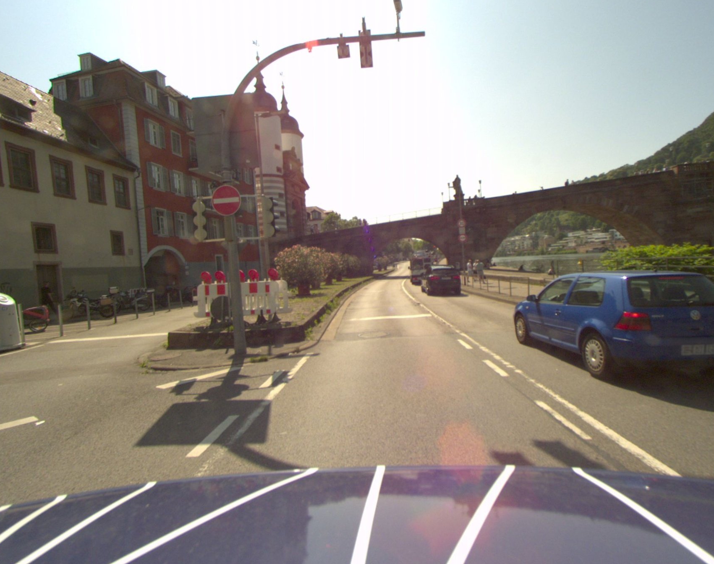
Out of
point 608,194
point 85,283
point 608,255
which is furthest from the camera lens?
point 608,194

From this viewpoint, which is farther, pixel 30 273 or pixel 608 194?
pixel 608 194

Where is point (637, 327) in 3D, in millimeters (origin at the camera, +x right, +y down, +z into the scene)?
(3234, 518, 4168)

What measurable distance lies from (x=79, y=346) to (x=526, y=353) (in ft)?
39.0

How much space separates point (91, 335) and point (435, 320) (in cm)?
1173

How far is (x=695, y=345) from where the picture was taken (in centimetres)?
381

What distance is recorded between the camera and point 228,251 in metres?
41.9

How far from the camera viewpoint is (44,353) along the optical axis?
10.6 metres

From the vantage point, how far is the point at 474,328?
1074cm

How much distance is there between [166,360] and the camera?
27.9 feet

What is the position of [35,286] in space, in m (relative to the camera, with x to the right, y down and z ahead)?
(-16.86, 0.23, 21.45)

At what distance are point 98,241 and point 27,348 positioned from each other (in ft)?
54.7

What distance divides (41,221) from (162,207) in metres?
11.1

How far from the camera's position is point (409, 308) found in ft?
55.3

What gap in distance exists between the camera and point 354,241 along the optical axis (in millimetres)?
52882

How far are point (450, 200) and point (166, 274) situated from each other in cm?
3462

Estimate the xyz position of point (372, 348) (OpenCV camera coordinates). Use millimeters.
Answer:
(397, 1518, 8709)

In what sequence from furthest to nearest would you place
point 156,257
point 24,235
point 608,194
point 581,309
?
point 608,194
point 156,257
point 24,235
point 581,309

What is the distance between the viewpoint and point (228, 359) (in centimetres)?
815

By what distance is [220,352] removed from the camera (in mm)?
8639

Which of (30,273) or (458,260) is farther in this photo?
(458,260)

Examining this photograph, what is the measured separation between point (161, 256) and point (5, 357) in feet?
80.3

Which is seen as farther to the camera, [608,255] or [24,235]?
[24,235]
